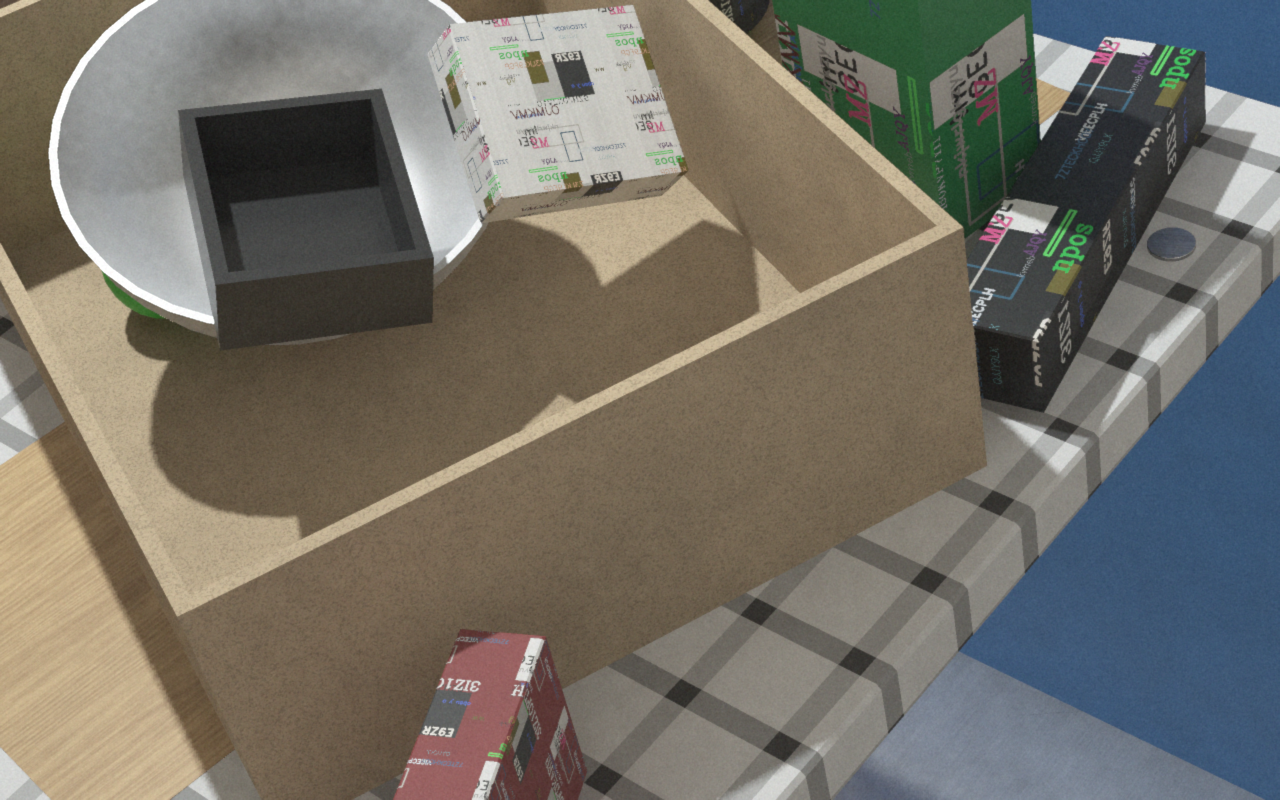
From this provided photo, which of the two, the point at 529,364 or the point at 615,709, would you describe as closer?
the point at 615,709

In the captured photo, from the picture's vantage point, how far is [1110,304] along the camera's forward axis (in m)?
0.947

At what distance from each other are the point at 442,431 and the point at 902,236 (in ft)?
0.722

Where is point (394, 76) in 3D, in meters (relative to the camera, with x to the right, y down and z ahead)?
(-0.108, -0.143, 1.023)

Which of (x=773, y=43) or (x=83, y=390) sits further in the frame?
(x=773, y=43)

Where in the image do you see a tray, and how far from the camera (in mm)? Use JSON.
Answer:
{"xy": [305, 212], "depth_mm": 940}

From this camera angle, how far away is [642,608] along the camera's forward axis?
0.845 meters

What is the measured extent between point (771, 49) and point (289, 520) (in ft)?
1.145

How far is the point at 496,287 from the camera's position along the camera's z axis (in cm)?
101.8

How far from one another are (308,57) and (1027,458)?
1.213ft

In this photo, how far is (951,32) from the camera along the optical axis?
0.921 meters

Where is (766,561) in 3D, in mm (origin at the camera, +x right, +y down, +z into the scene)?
(47, 60, 864)

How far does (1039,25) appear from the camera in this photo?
1438 mm

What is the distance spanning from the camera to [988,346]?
897 mm

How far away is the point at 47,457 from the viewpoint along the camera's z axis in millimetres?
992

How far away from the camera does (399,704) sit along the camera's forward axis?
813 mm

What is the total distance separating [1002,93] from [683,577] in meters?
0.261

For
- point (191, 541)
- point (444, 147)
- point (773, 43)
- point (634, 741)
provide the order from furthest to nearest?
1. point (773, 43)
2. point (444, 147)
3. point (191, 541)
4. point (634, 741)
